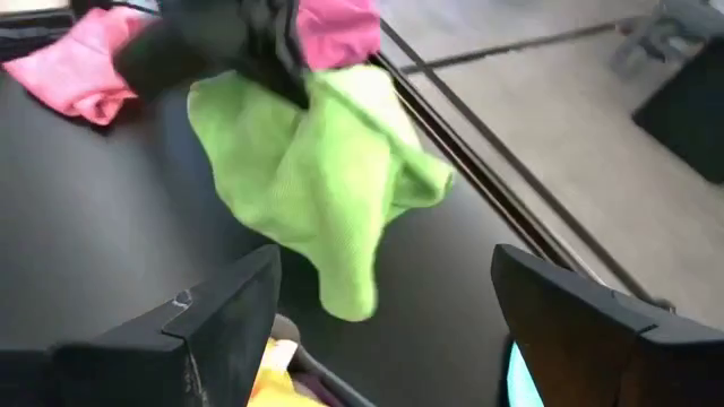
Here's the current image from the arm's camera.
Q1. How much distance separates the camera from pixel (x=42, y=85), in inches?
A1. 17.4

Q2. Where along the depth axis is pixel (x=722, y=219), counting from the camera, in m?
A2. 1.949

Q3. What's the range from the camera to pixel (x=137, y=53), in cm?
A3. 17.8

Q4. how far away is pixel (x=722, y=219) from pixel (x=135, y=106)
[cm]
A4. 268.6

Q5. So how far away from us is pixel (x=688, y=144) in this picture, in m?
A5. 2.129

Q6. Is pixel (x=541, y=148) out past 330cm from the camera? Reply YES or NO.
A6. NO

